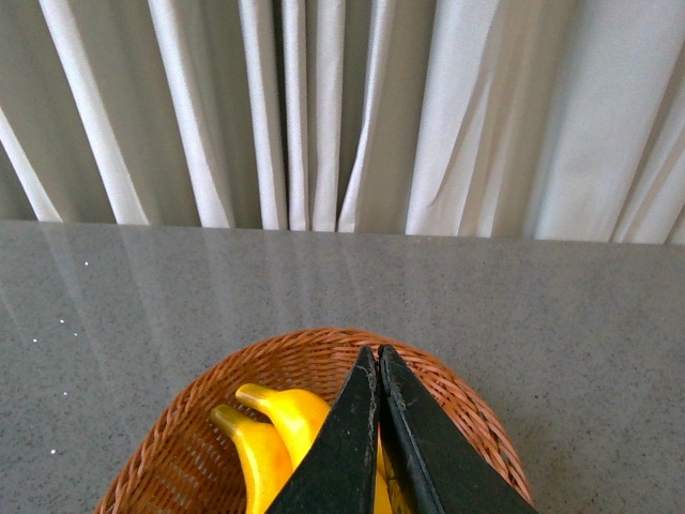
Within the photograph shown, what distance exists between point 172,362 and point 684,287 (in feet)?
1.976

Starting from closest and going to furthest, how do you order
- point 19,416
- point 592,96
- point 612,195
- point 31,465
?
1. point 31,465
2. point 19,416
3. point 592,96
4. point 612,195

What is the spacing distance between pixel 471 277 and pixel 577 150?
0.682 feet

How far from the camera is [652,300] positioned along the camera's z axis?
49.9 centimetres

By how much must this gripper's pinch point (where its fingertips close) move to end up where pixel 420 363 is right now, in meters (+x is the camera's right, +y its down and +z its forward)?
(0.052, 0.056, 0.227)

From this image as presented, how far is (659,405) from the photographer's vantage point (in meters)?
0.374

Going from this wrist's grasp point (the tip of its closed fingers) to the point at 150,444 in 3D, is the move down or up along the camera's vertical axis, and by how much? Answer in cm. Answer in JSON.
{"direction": "down", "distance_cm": 9.6}

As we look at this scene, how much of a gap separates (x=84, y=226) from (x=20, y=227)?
3.83 inches

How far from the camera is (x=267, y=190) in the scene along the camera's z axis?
597 millimetres

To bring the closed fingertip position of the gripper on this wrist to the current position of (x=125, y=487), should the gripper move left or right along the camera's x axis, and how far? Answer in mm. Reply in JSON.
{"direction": "left", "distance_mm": 135}

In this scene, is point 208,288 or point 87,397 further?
point 208,288

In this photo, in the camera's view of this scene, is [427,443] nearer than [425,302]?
Yes

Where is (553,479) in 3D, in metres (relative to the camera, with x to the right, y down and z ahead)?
(0.159, 0.164, 0.318)

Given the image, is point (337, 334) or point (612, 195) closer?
point (337, 334)

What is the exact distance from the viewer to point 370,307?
0.488 m

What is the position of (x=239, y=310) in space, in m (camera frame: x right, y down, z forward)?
(-0.118, 0.055, 0.487)

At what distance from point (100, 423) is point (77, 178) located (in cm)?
45.1

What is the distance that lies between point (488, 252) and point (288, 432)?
1.359ft

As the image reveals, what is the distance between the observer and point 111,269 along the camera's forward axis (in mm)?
552

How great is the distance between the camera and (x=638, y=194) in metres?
0.553

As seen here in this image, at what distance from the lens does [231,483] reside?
1.007ft

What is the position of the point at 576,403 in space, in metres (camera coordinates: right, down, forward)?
(0.208, 0.126, 0.376)

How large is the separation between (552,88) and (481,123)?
0.101 metres

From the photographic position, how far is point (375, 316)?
1.558ft

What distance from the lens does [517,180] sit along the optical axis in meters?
0.580

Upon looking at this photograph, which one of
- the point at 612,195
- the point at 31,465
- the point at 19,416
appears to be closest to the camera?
the point at 31,465

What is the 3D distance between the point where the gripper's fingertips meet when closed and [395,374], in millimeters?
15
